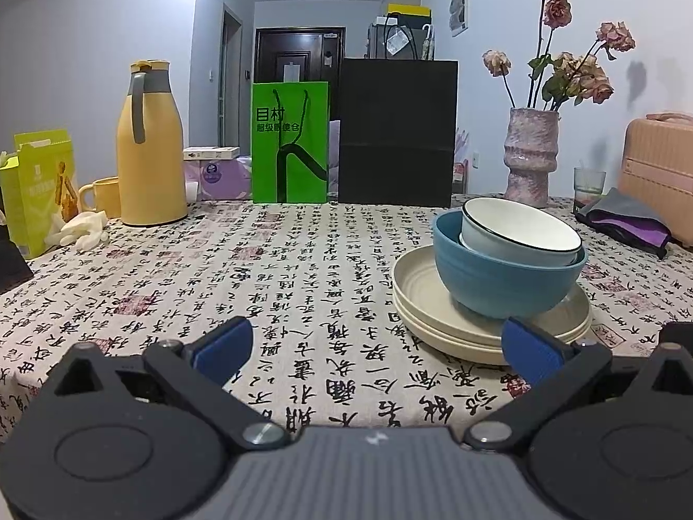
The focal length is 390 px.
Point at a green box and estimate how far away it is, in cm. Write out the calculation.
Pixel: (289, 124)
Opposite edges: (251, 142), (328, 142)
Span in pixels = 328 − 251 = 77 px
Real span ≈ 17.9 cm
Distance = focal length × real span / span in pixels = 390 × 17.9 / 77 = 90.7 cm
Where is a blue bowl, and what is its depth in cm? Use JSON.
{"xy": [500, 289], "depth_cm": 30.6}
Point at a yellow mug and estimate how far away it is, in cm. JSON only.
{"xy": [106, 190], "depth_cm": 70.1}
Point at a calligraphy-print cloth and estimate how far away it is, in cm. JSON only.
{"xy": [335, 358], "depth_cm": 32.2}
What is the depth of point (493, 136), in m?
2.082
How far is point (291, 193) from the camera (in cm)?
89.2
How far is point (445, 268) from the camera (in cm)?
33.8
